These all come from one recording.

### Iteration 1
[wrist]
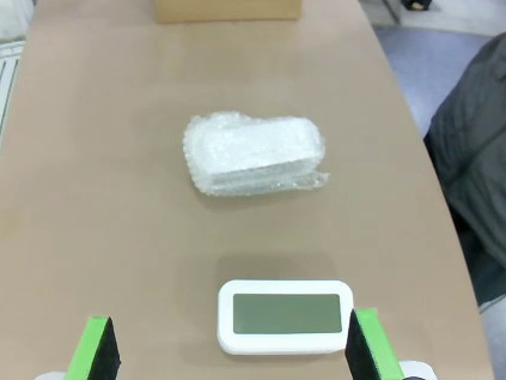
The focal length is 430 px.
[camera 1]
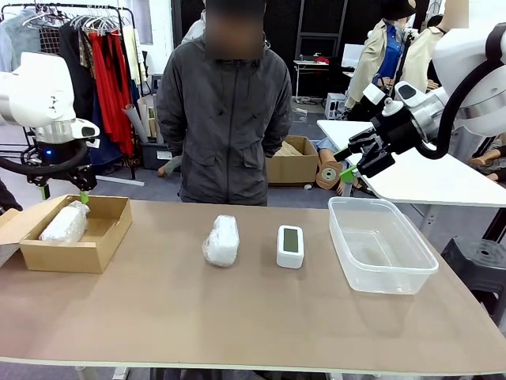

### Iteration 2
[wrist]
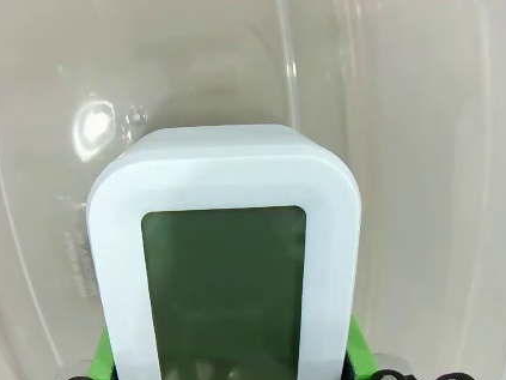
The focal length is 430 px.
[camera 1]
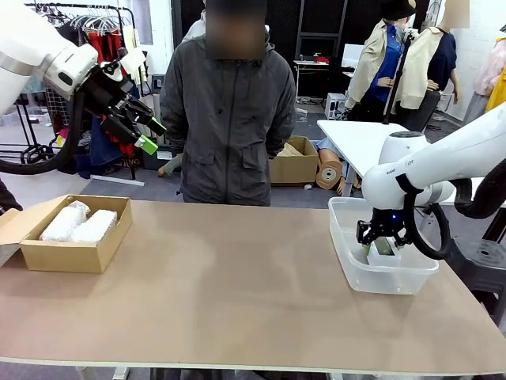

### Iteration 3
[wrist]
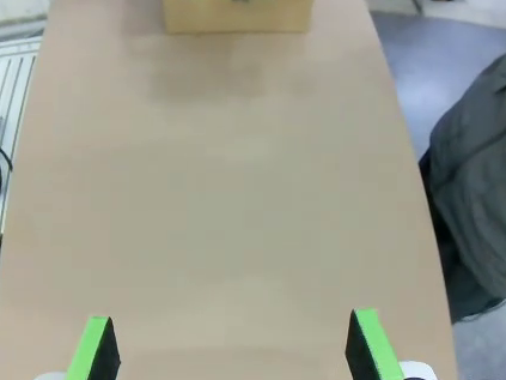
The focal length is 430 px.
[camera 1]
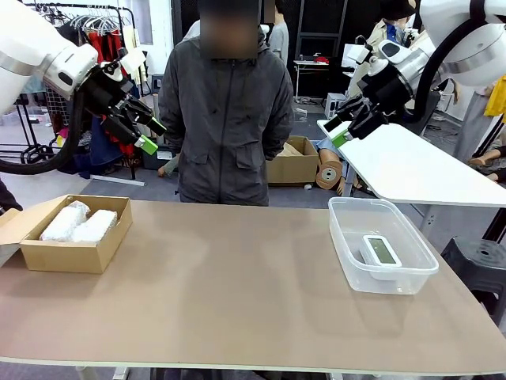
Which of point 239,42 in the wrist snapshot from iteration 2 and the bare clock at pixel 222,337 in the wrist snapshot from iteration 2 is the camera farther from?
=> Point 239,42 in the wrist snapshot from iteration 2 is further.
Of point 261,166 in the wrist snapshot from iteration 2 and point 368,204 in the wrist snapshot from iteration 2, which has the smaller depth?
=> That would be point 261,166 in the wrist snapshot from iteration 2.
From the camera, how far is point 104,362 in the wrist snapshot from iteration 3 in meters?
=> I'd estimate 0.121 meters.
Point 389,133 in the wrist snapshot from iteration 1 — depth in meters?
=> Somewhere near 0.602 meters.
